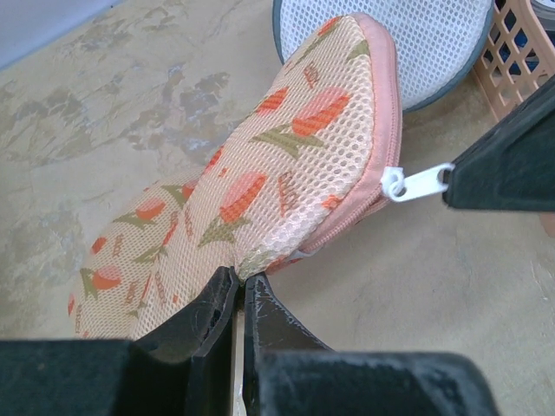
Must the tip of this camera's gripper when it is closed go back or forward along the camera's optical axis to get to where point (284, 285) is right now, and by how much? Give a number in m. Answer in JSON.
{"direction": "forward", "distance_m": 0.167}

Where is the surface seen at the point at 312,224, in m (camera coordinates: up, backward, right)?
(-0.005, -0.120, 0.011)

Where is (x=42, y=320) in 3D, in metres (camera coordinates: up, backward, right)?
(-0.102, -0.327, -0.214)

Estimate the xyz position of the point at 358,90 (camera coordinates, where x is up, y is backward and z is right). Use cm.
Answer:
(4.1, -13.0, 2.8)

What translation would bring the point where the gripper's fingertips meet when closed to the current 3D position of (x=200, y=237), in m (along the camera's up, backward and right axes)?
(0.011, -0.027, -0.023)

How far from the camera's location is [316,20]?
0.300 meters

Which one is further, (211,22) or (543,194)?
(211,22)

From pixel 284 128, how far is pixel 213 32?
12.93 inches

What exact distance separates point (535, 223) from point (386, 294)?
136mm

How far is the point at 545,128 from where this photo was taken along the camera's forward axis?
0.104 metres

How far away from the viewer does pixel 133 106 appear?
0.400 m

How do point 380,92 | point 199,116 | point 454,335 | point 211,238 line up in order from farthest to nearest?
point 199,116 > point 454,335 > point 211,238 > point 380,92

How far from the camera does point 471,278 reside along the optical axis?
30.1 cm

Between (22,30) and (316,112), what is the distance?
48.6 cm

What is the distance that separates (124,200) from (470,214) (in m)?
0.315

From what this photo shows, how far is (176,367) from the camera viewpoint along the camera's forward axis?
0.042 metres

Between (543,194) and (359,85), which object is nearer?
(543,194)

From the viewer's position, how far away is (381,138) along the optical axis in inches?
4.78

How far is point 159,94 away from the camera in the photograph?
40.1 centimetres

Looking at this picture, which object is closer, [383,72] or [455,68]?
[383,72]

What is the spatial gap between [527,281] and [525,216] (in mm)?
54

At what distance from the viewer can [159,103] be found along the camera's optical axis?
15.61 inches

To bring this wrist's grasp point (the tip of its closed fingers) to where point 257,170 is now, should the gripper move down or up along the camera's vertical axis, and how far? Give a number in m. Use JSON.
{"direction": "up", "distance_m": 0.041}

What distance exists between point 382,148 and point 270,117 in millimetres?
62

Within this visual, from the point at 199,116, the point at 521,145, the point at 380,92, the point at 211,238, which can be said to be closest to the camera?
the point at 521,145

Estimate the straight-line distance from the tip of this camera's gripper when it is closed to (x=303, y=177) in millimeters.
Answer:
47

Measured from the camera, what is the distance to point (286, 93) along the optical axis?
0.547 ft
